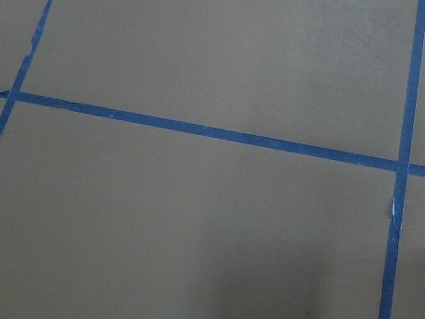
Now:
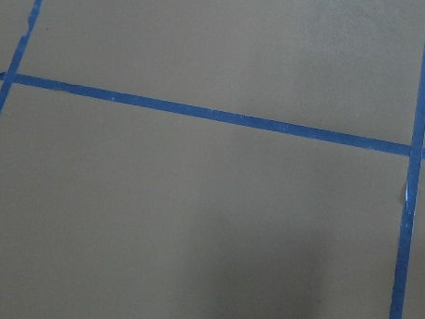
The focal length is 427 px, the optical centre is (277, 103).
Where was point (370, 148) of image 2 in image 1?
[359, 163]
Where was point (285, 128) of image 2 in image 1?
[277, 145]
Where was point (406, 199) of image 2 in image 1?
[393, 213]
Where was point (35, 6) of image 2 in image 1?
[38, 27]
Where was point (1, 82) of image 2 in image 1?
[5, 100]
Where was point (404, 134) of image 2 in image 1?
[391, 150]
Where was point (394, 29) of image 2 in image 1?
[381, 48]
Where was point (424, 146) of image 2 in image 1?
[410, 162]
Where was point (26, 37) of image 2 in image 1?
[29, 57]
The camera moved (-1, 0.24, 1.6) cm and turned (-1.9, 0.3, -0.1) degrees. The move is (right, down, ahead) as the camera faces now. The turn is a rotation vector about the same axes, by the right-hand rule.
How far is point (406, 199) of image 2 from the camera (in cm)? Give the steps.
Match in image 1: (393, 213)
Lens distortion: small
With the camera's turn undone = (393, 213) rotated by (1.9, -0.3, 0.1) degrees = (390, 198)
Disparity in x = 390 - 406 = -16 px
Pixels from centre = 390 - 277 = 113 px
Depth = (focal length · move right - pixels from centre · move ahead) / disparity = (427 · (-1) - 113 · 1.6) / (-16) = (-427 - 180.8) / (-16) = -607.8 / (-16) = 38.0 cm
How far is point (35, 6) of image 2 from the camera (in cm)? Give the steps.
Match in image 1: (38, 27)
Lens distortion: small
With the camera's turn undone = (38, 27) rotated by (1.9, -0.3, 0.1) degrees = (34, 12)
Disparity in y = 12 - 6 = 6 px, too small to triangulate
Depth by eye ≈ 45.0 cm
